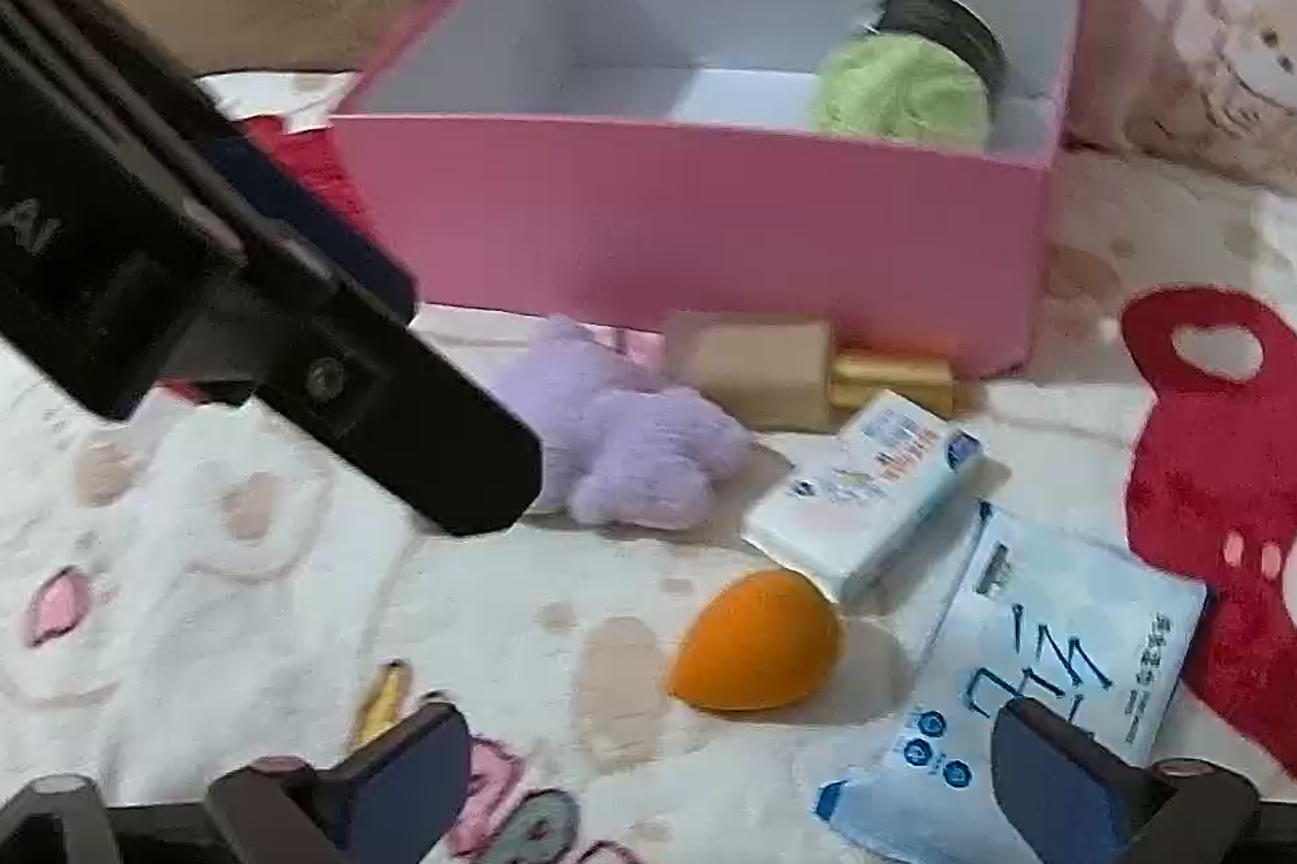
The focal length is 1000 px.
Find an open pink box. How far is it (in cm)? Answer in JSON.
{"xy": [690, 206], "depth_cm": 34.5}
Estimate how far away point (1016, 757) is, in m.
0.119
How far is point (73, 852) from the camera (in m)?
0.068
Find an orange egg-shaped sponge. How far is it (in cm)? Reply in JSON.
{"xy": [758, 643], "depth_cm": 28.1}
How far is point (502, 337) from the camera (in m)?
0.421
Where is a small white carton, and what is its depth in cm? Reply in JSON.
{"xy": [865, 495], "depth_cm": 32.5}
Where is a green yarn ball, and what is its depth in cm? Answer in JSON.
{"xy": [899, 92], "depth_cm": 38.3}
